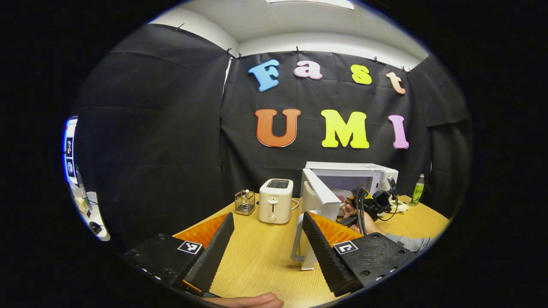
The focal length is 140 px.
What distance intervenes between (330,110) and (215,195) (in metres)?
1.037

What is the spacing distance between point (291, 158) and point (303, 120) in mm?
300

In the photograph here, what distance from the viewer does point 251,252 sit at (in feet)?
0.972

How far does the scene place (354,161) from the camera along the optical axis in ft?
2.571

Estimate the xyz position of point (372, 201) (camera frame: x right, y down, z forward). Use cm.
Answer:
(29.3, 15.1, 30.3)

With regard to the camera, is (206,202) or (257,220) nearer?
(257,220)

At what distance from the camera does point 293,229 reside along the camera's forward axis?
1.400 ft

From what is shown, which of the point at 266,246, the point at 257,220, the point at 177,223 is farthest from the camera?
the point at 177,223

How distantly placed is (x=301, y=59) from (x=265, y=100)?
535 millimetres

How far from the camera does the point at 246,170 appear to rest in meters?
0.930

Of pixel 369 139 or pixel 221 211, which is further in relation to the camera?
pixel 369 139

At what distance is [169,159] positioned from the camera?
2.016 feet

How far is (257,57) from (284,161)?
102.9cm

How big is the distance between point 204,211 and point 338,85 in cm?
140.2

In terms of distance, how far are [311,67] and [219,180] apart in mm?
1196

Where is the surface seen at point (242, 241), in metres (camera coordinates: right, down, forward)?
(-0.094, 0.307, 0.351)

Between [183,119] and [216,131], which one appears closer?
[183,119]

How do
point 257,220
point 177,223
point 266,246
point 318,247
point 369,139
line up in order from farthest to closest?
point 369,139
point 177,223
point 257,220
point 266,246
point 318,247

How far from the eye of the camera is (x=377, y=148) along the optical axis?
28.95 inches

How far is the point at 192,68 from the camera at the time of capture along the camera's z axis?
62.5cm

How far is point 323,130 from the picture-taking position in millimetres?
837

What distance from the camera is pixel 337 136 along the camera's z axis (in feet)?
2.673

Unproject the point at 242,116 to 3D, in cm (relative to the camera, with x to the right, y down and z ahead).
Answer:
(-21.0, -31.3, 91.7)
